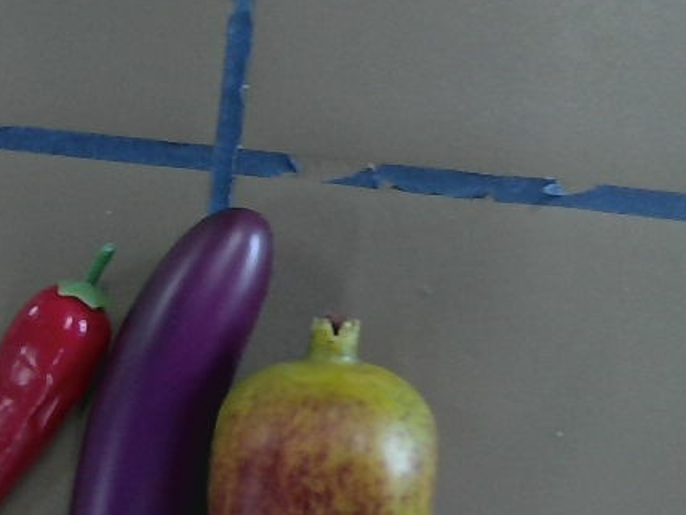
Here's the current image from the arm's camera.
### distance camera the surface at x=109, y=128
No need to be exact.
About 287 mm.

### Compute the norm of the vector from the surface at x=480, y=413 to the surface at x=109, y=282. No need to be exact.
About 149 mm, straight-line.

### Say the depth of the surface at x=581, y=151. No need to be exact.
The depth is 281 mm.

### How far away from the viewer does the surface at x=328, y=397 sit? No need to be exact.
The depth is 212 mm.

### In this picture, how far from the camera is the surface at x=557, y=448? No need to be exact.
Close to 272 mm.

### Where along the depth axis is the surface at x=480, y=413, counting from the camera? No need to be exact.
Close to 274 mm.

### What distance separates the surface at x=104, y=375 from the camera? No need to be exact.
Looks like 254 mm.

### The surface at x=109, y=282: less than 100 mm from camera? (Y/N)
N

